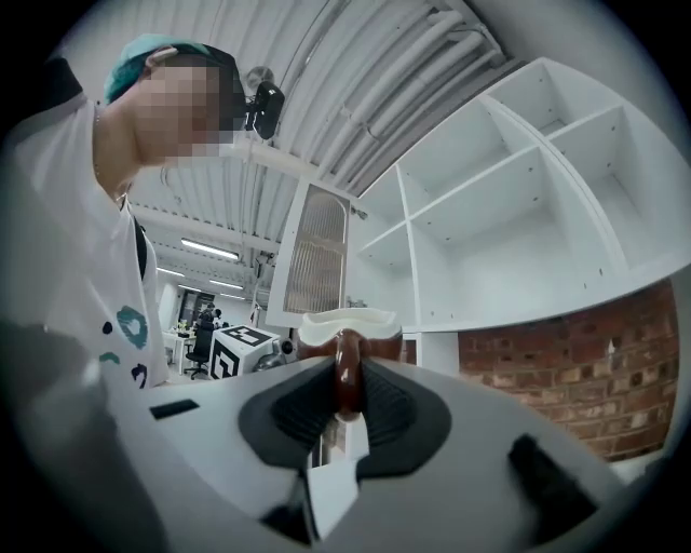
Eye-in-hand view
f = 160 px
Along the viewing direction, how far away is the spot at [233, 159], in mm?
1429 millimeters
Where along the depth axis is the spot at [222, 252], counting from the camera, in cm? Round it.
280 centimeters
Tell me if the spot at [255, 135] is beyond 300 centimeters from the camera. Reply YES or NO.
NO
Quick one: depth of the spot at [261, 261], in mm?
3389 millimeters
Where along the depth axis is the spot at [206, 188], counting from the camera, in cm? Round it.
176 centimeters
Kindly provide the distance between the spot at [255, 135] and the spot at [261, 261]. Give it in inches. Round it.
104 inches
